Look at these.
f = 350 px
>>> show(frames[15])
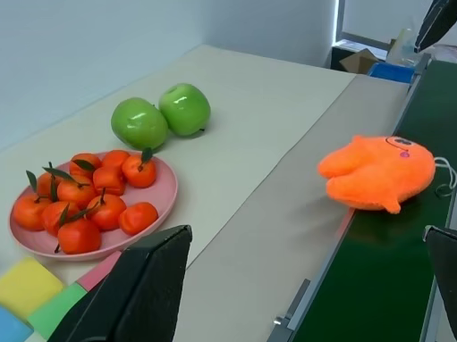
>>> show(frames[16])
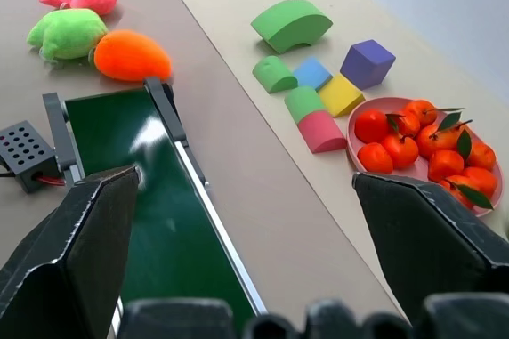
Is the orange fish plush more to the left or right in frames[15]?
right

